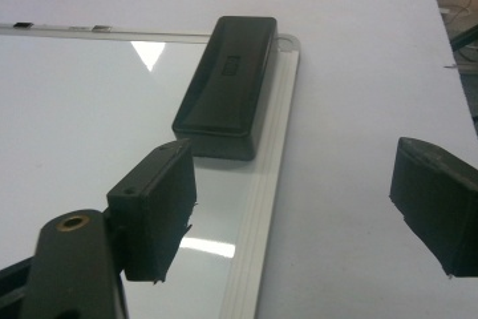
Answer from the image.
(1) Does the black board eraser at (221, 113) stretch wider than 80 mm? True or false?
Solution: false
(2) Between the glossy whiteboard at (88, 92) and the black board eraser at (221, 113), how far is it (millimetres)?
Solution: ~145 mm
